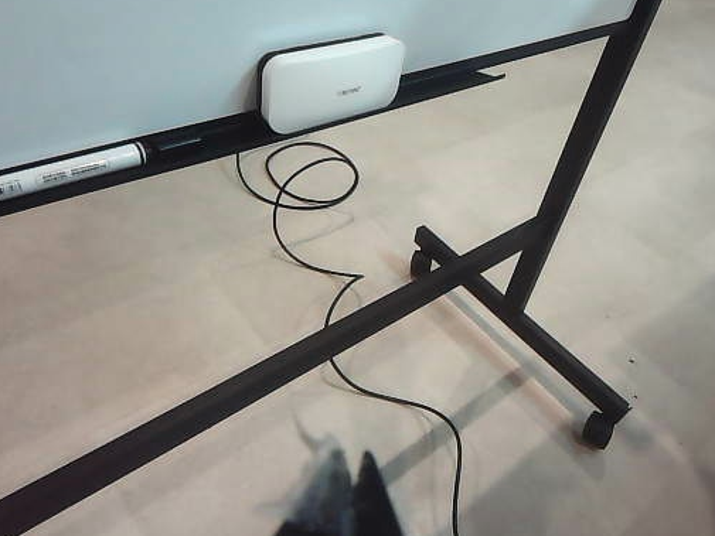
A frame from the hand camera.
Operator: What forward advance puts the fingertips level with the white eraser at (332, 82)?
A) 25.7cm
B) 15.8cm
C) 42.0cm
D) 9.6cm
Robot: C
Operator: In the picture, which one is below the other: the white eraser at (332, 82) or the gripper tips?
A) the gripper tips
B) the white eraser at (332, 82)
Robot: A
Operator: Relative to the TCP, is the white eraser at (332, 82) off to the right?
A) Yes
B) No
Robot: B
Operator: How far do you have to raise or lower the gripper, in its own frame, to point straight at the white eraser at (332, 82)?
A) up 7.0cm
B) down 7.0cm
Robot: B
